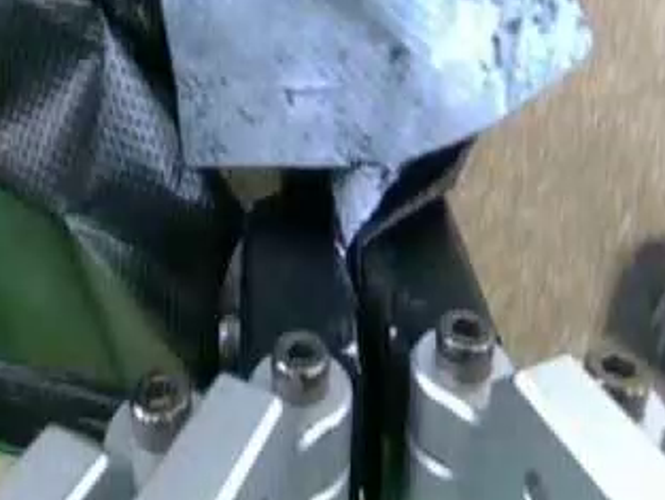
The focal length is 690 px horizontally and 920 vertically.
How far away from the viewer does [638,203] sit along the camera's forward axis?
36.9cm

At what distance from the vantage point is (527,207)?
365 mm

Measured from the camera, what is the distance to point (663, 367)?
1.133ft

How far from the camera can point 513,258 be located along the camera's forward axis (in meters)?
0.358

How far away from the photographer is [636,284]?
14.05 inches
